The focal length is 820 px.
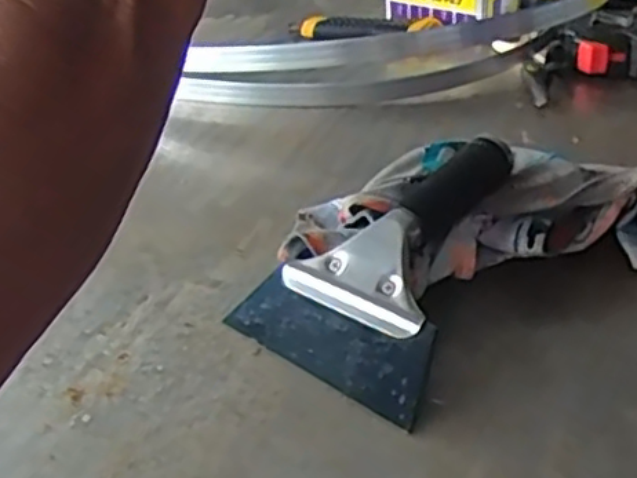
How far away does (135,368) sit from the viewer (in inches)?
16.68

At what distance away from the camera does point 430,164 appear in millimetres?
502

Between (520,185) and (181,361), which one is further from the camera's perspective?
(520,185)

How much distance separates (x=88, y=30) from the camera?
27.4cm

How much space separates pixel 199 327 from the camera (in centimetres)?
45.0

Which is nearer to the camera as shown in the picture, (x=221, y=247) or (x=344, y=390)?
(x=344, y=390)

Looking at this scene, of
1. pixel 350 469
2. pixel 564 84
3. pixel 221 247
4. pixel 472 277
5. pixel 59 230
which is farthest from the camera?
pixel 564 84

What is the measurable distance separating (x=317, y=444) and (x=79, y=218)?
6.26 inches

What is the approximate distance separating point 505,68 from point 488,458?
0.428 metres

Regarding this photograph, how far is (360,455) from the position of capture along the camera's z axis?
36.4 centimetres

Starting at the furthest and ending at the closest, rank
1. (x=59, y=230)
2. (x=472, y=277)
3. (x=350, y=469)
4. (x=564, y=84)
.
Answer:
(x=564, y=84) > (x=472, y=277) > (x=350, y=469) > (x=59, y=230)

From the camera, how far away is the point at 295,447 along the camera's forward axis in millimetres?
372

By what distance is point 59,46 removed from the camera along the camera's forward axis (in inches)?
10.49

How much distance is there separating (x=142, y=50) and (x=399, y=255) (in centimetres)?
18.3

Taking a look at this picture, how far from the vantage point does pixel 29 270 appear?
25.6 centimetres

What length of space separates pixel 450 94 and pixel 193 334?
34.5 centimetres

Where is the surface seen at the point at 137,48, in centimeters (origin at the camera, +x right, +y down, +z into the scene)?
(-6.3, -6.7, 28.8)

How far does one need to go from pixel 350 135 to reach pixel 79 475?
35.3 centimetres

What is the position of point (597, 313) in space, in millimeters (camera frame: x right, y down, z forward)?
(151, 40, 445)

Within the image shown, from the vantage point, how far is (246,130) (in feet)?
2.122

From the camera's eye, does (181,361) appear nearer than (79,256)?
No

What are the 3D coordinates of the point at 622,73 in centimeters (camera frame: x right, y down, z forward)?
(25.5, -13.9, 68.3)

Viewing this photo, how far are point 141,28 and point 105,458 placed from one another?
0.197 meters
